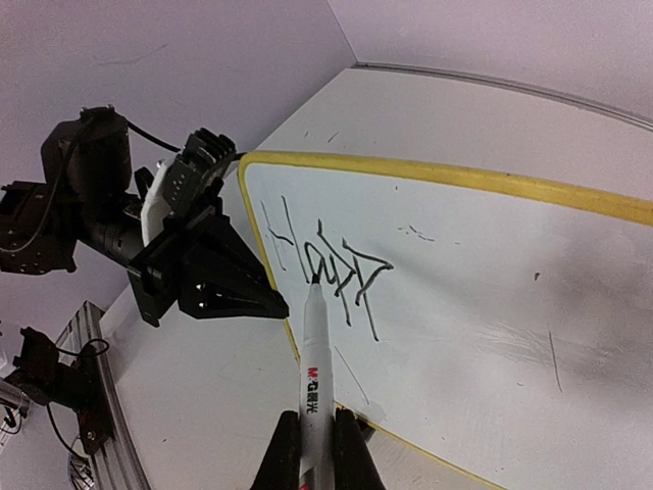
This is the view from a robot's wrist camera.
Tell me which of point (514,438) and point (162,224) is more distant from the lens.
point (162,224)
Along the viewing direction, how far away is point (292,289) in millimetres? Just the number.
225
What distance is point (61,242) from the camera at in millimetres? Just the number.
240
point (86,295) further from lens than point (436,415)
yes
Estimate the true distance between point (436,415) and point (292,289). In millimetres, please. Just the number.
122
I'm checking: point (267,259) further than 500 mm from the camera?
no
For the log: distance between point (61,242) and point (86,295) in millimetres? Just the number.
413
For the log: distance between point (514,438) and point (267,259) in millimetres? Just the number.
186
